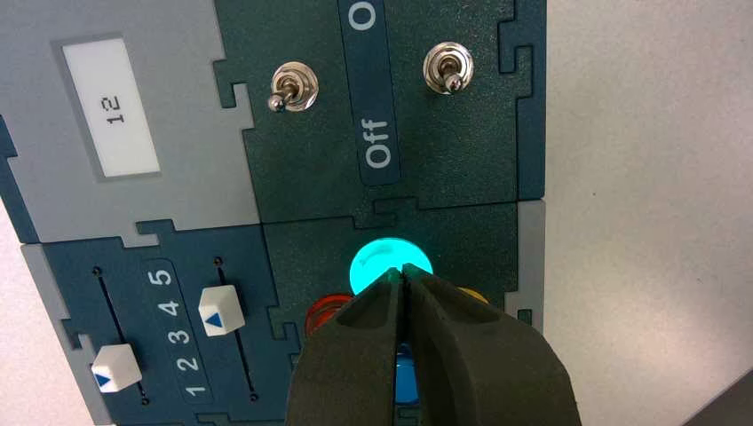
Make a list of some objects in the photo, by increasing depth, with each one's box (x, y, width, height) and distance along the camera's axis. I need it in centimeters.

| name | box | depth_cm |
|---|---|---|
| metal toggle switch | [423, 42, 51, 52] | 13.0 |
| metal toggle switch | [267, 61, 52, 51] | 13.6 |
| small display screen | [62, 38, 98, 140] | 14.2 |
| control panel board | [0, 0, 546, 426] | 15.2 |

